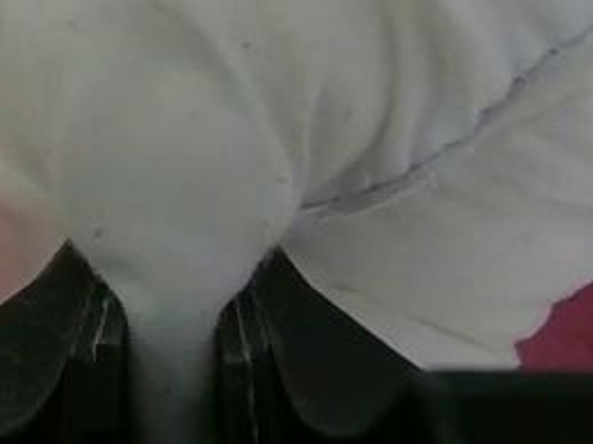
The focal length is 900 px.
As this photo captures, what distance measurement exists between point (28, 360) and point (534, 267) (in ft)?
0.341

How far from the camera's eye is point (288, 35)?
4.82 inches

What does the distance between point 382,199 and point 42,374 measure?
77 millimetres

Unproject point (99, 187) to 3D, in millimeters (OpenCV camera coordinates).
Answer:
(-26, -4, 116)

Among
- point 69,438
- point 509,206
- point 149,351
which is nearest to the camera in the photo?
point 69,438

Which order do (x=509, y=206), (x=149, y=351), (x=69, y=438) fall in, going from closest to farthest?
(x=69, y=438), (x=149, y=351), (x=509, y=206)

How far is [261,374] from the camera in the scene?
84 millimetres

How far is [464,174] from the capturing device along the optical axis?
148 millimetres

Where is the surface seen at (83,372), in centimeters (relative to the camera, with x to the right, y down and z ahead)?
(-1.9, 1.3, 8.1)

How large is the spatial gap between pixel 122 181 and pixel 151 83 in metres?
0.013

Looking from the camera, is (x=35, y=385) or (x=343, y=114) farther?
(x=343, y=114)

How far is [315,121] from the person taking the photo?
0.421ft

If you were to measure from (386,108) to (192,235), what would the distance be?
4.0 cm

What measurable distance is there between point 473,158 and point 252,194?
0.045m

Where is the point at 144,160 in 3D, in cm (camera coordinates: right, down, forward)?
(-2.0, -0.8, 11.5)

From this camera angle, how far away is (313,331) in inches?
3.68

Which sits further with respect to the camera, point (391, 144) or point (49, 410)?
point (391, 144)

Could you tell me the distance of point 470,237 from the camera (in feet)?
0.511

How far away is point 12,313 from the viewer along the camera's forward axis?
0.095 metres

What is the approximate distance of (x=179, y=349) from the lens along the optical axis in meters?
0.105

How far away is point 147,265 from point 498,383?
77 mm

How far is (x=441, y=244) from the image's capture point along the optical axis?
0.155 meters

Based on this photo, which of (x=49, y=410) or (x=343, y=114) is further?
(x=343, y=114)
